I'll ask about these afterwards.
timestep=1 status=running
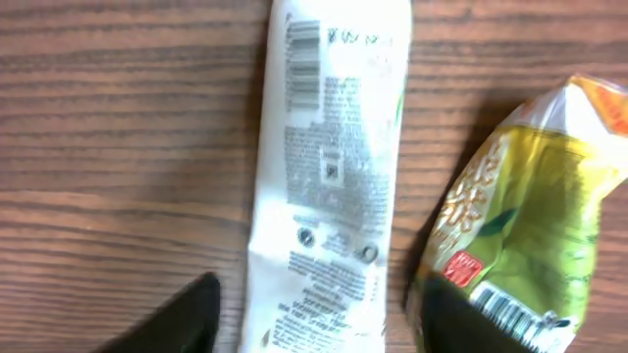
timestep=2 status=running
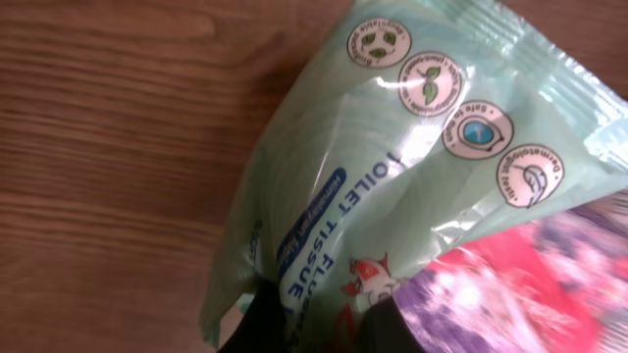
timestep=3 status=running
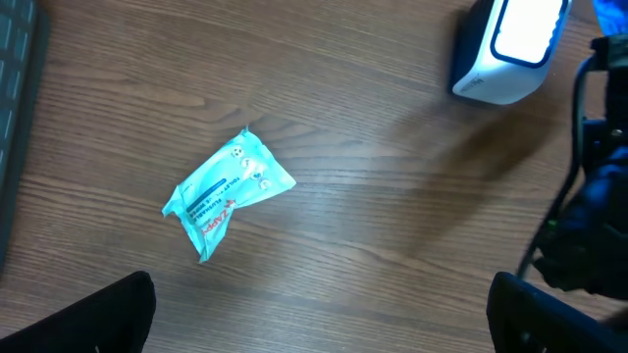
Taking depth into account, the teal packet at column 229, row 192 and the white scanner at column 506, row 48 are 337 millimetres apart.
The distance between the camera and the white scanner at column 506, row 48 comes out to 345 millimetres.
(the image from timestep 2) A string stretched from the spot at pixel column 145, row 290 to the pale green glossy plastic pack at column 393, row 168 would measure 207 millimetres.
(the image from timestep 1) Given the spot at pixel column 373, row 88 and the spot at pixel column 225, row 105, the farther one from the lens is the spot at pixel column 225, row 105.
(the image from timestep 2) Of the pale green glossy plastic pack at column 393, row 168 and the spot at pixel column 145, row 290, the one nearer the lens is the pale green glossy plastic pack at column 393, row 168.
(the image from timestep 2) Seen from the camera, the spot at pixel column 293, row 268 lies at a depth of 75 millimetres.
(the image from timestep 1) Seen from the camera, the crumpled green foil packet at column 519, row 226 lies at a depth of 122 millimetres.
